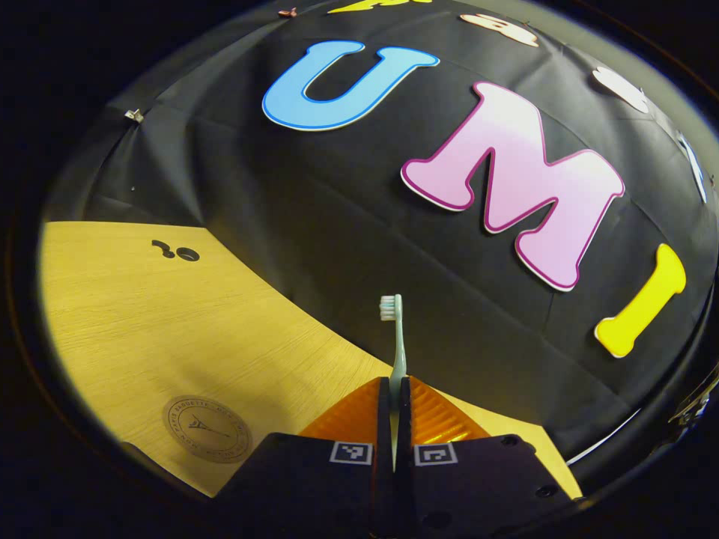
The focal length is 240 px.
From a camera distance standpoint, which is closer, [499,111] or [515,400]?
[499,111]

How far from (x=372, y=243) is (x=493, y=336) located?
27.7 cm

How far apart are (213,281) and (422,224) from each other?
395 millimetres

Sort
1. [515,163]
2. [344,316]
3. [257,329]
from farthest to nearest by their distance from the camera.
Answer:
[344,316], [257,329], [515,163]

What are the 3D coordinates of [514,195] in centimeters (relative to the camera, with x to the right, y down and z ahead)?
(22.5, -12.9, 28.7)

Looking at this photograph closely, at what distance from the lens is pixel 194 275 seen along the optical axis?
372mm

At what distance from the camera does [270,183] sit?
42.4 cm

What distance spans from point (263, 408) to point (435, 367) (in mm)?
320

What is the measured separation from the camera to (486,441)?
0.056 meters

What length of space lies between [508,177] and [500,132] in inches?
3.56

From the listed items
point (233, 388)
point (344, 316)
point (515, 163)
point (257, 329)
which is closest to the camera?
point (233, 388)

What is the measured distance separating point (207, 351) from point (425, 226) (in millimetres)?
368

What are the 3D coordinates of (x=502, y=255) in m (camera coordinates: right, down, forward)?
(0.216, -0.025, 0.316)

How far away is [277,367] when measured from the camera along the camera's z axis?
0.980 feet

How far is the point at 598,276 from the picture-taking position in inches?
10.22

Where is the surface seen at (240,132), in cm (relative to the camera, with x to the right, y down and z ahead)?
(-28.7, -34.7, 40.8)

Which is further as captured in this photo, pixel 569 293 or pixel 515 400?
pixel 515 400

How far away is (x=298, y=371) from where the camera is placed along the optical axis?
315mm

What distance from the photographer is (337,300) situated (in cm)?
44.6

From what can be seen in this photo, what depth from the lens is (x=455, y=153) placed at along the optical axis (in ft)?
0.975

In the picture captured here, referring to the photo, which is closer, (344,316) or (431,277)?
(431,277)

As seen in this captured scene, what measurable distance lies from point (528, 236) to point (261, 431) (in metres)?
0.460

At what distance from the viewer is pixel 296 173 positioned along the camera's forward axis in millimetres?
395
